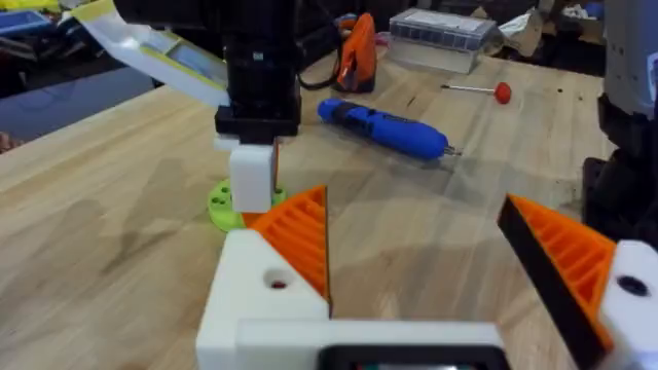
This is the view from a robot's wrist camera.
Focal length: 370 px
Of the two, pixel (641, 153) and pixel (516, 148), the farther is pixel (516, 148).
Comparing how far pixel (527, 257) and pixel (650, 95) are from the camera, the nearer is pixel (527, 257).
The camera sees pixel (371, 38) at a depth of 69.0 centimeters.
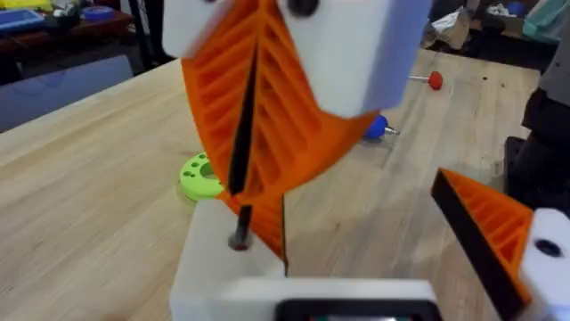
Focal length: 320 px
Of the two, pixel (208, 51) and pixel (382, 244), the farther is pixel (382, 244).
Comparing how far pixel (83, 146) and pixel (345, 127) are from the camera, the nearer is pixel (345, 127).
The camera sees pixel (82, 226) at a depth of 36.8 centimeters.
